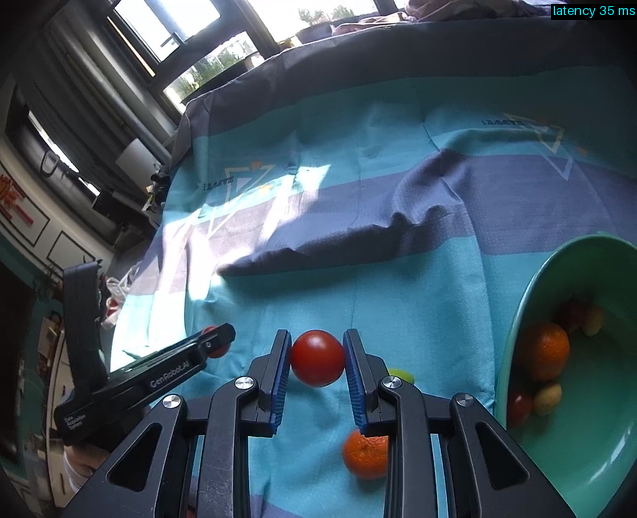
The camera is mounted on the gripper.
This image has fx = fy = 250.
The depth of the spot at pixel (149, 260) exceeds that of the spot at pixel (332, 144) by 3.3 inches.
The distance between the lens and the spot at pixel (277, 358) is 3.7 inches.
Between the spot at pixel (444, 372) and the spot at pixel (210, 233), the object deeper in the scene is the spot at pixel (210, 233).
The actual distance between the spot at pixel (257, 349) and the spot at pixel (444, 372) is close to 7.1 inches.
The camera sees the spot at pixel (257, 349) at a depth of 9.6 inches.
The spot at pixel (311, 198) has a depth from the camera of 13.6 inches.
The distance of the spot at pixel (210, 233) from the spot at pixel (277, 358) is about 15.1 inches.
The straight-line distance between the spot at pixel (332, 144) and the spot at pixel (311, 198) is 5.4 inches.
